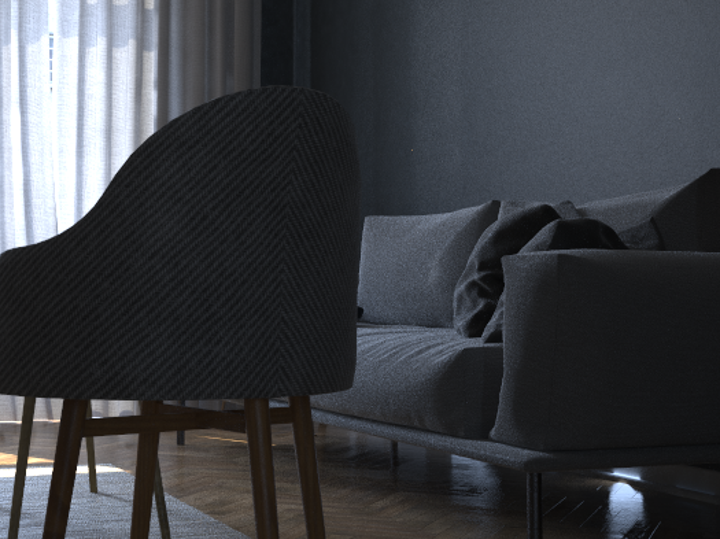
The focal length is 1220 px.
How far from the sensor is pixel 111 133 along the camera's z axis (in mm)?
5132

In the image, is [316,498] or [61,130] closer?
[316,498]

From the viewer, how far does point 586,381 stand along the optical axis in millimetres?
2261

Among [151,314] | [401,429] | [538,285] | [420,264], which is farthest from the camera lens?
[420,264]

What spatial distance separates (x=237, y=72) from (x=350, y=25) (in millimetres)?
572

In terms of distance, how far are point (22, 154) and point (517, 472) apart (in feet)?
8.21

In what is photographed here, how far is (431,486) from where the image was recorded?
11.0 feet

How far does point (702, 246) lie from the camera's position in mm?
2760

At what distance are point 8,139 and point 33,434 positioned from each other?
1.24 metres

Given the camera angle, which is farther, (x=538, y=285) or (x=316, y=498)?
(x=538, y=285)

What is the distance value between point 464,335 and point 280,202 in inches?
41.8

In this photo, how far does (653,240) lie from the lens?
2.75 meters

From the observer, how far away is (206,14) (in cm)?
532

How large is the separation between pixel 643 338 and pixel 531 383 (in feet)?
0.72

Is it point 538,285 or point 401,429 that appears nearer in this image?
point 538,285

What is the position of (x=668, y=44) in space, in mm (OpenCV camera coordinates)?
(829, -607, 3309)

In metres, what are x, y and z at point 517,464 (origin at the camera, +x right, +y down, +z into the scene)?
(0.28, 0.35, 2.24)

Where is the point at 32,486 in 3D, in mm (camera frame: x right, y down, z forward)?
(-871, 576, 3218)

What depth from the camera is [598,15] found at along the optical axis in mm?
3589

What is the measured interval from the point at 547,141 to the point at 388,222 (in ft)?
2.04

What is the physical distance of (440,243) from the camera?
367cm

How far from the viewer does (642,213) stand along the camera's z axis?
9.31 ft

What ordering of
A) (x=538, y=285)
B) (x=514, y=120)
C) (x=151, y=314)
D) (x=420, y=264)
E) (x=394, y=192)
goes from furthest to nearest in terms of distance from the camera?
(x=394, y=192), (x=514, y=120), (x=420, y=264), (x=538, y=285), (x=151, y=314)
